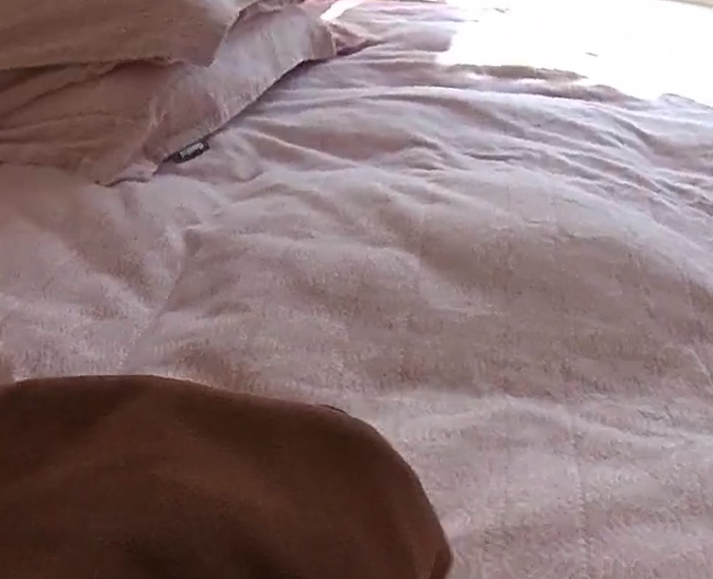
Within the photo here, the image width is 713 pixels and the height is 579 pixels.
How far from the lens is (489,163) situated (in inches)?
23.87

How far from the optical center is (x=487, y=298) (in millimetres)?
415

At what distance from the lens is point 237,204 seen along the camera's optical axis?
549 mm

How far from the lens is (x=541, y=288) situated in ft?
1.382

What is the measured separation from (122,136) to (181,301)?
0.762ft

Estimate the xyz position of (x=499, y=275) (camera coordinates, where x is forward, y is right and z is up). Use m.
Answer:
(0.434, 0.076, 0.008)

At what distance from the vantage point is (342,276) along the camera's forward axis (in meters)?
0.442

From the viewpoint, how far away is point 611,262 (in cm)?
44.8

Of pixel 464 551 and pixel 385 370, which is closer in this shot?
pixel 464 551

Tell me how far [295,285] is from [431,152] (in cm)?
23.4

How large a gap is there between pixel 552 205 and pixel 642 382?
0.185m

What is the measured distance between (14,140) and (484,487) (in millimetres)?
527

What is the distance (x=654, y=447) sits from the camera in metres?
0.313

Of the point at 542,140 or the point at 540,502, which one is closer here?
the point at 540,502

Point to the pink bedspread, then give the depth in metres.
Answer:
(669, 322), 0.394 metres

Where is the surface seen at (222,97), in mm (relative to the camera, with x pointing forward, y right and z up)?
(653, -110, 160)

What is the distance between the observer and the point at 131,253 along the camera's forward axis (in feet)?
1.620
